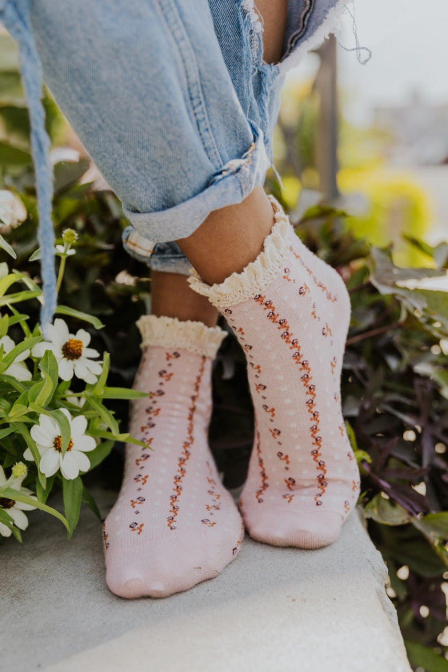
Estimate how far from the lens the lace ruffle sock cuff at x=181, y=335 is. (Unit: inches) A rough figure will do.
31 in or so.
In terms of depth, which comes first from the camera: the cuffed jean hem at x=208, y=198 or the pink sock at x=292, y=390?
The closer one is the cuffed jean hem.
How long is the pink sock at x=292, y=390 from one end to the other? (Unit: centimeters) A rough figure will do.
Around 28 cm long.
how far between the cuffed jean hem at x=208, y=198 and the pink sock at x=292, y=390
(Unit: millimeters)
Just about 181 mm.
